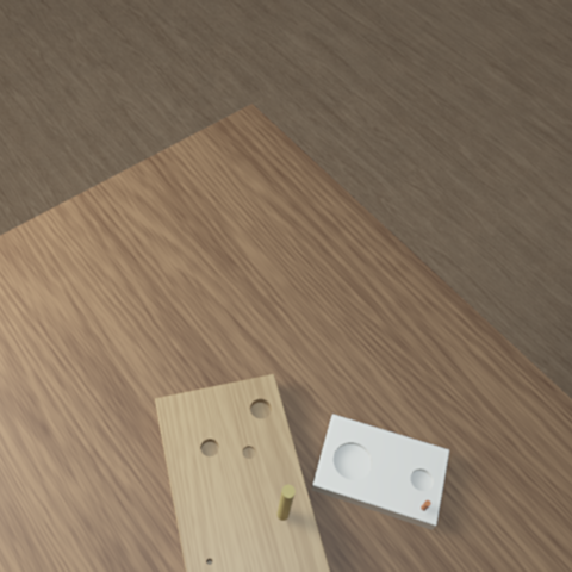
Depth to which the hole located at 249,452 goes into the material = 0.4 cm
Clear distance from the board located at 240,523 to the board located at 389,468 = 0.6 cm
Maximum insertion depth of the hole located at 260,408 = 0.8 cm
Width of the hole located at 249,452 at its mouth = 1.0 cm
